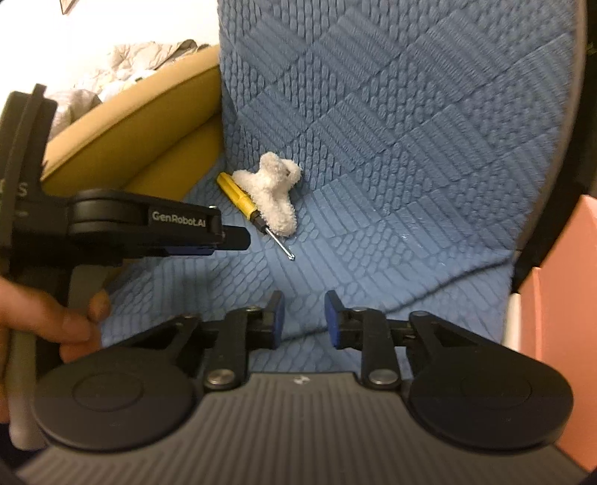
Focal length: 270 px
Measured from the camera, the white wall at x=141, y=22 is 69 cm away.
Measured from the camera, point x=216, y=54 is 28 cm away.
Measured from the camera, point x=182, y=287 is 24 cm away.
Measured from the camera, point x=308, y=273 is 25 cm away.
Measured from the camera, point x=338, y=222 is 28 cm away.
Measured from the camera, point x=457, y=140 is 19 cm away.
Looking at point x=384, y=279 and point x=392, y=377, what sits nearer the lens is point x=392, y=377.
